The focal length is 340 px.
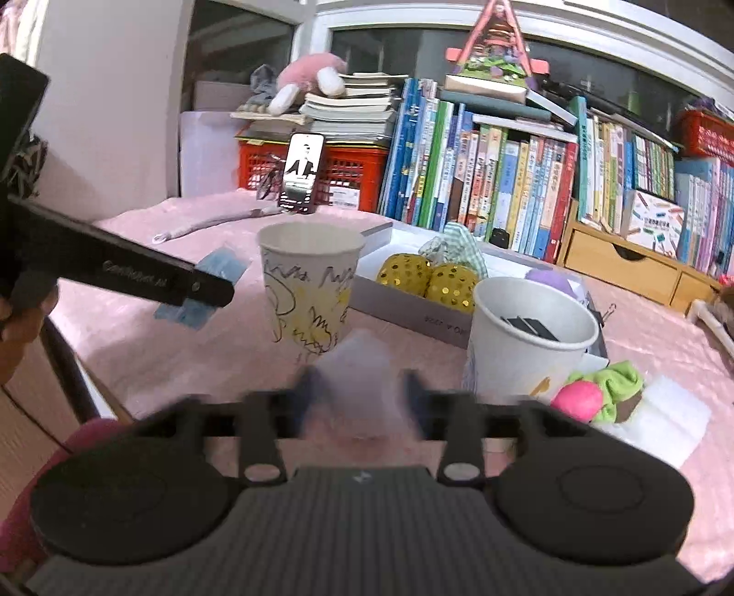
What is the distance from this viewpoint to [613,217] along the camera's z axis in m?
0.520

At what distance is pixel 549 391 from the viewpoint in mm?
154

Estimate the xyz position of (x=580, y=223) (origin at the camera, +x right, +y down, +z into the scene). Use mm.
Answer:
(389, -125, 517)

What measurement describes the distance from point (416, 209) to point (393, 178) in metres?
0.077

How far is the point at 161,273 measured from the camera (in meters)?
0.129

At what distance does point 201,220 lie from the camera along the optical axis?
53.3 cm

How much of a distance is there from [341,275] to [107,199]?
572mm

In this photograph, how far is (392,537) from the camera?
0.133ft

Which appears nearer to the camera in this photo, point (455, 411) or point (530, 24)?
point (455, 411)

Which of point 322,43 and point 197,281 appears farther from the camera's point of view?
point 322,43

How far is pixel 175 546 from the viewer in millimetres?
34

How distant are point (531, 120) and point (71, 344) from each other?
73.0 cm

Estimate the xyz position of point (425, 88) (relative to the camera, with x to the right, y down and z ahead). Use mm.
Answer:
(116, -380, 549)

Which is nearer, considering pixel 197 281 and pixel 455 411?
pixel 455 411

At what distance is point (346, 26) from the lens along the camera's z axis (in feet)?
2.472

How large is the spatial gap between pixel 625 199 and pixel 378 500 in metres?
0.700

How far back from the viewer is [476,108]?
549 millimetres
